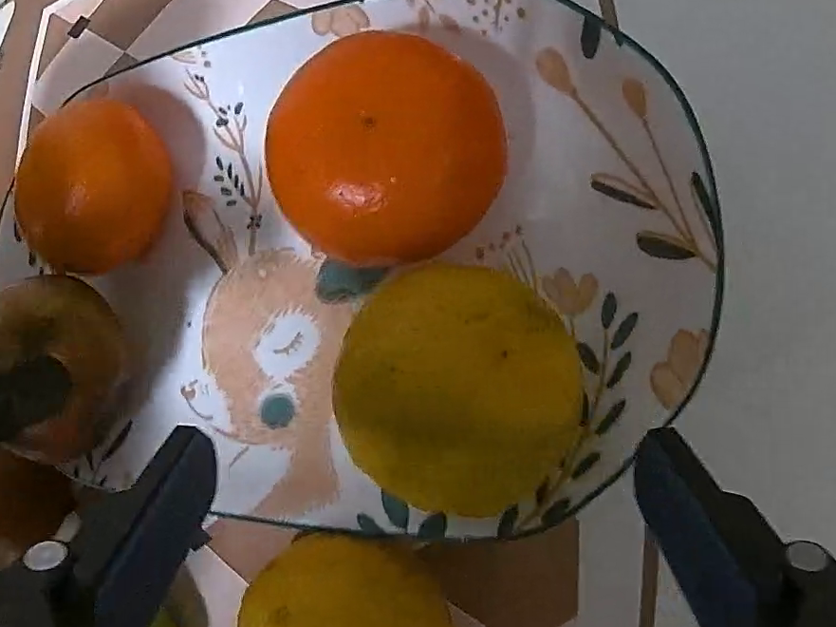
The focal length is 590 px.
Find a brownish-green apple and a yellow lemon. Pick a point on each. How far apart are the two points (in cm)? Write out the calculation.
Brownish-green apple: at (47, 313), depth ≈ 15.8 cm
Yellow lemon: at (459, 389), depth ≈ 11.4 cm
Offset across the image ≈ 12.6 cm
Depth offset = 15.8 − 11.4 = 4.4 cm
Straight-line distance = √(offset across the image² + depth offset²) = √(12.6² + 4.4²) = 13.3 cm
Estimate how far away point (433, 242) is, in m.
0.14
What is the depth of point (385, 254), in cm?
14.3
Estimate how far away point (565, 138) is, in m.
0.16
